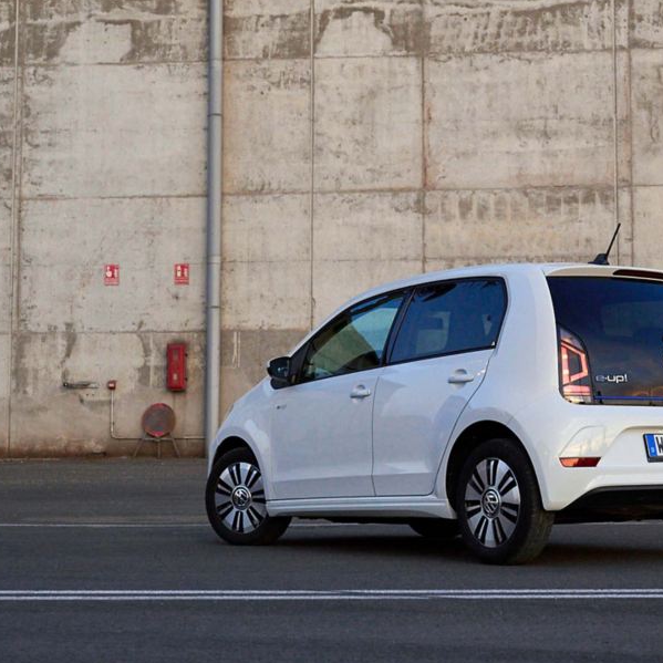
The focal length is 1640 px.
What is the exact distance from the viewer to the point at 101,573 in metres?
7.99

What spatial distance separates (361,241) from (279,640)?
17.6m

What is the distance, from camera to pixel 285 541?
10515 mm

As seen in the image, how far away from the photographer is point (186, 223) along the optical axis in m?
23.2

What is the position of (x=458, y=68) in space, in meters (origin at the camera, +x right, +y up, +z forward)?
(1.78, 3.69, 23.10)

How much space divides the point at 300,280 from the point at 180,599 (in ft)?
53.6

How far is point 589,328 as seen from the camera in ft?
27.4

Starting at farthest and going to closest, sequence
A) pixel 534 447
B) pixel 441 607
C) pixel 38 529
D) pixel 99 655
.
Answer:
pixel 38 529 > pixel 534 447 > pixel 441 607 > pixel 99 655

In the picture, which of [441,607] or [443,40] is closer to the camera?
[441,607]

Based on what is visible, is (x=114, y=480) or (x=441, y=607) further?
(x=114, y=480)

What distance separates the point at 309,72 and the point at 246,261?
9.32 ft

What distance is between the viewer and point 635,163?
22711 millimetres

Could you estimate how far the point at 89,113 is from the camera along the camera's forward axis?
23.5 m

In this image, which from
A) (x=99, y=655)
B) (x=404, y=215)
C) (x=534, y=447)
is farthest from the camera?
(x=404, y=215)

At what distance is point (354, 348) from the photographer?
31.9 ft

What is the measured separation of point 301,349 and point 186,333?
1309 cm

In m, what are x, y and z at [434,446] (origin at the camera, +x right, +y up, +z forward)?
(0.55, -0.61, 8.73)

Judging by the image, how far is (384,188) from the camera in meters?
22.9

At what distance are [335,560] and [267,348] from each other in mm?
14197

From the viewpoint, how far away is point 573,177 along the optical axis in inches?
897

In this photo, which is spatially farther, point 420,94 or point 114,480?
point 420,94

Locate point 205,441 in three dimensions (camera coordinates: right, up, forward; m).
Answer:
(-1.77, -1.53, 22.84)

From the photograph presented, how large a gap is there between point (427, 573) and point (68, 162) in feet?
54.1
